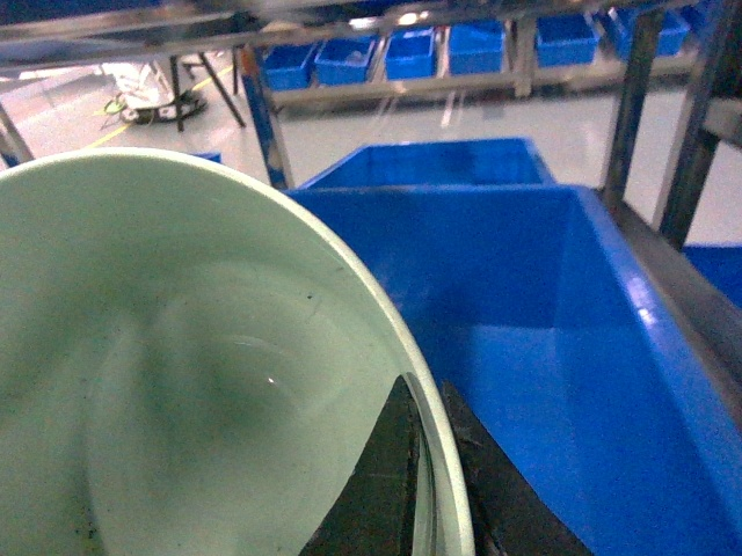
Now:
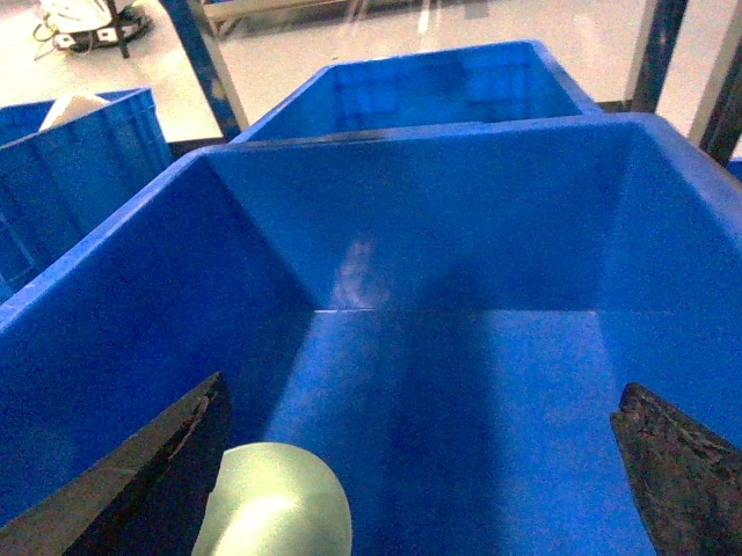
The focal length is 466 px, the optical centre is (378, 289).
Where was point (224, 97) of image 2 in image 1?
[279, 165]
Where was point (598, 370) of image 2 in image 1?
[550, 365]
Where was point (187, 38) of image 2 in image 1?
[257, 116]
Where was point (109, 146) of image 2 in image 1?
hidden
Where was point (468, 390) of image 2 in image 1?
[453, 373]
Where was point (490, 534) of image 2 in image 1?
hidden
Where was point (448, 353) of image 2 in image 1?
[440, 350]
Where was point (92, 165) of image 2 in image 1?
hidden
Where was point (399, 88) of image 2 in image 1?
[419, 166]
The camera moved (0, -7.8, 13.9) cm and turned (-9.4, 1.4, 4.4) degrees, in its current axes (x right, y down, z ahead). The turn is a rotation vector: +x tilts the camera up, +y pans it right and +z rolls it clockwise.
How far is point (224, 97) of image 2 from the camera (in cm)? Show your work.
Match in image 1: (279, 165)
Lens distortion: small
With the camera's turn undone = (279, 165) rotated by (9.4, -1.4, -4.4) degrees = (248, 87)
Parallax in x = 248 - 224 = 24 px
Pixels from centre = 248 - 378 = -130 px
Depth = (focal length * move right - pixels from centre * move ahead) / parallax = (466 * 0 - (-130) * 13.9) / 24 = (0 - (-1807)) / 24 = 1807 / 24 = 75.3 cm
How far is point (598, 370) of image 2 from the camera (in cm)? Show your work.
Match in image 1: (550, 365)
Lens distortion: small
With the camera's turn undone = (550, 365) rotated by (9.4, -1.4, -4.4) degrees = (538, 275)
Parallax in y = 275 - 370 = -95 px
Pixels from centre = 275 - 289 = -14 px
Depth = (focal length * move down - pixels from centre * move ahead) / parallax = (466 * (-7.8) - (-14) * 13.9) / (-95) = (-3634.8 - (-194.6)) / (-95) = -3440.2 / (-95) = 36.2 cm
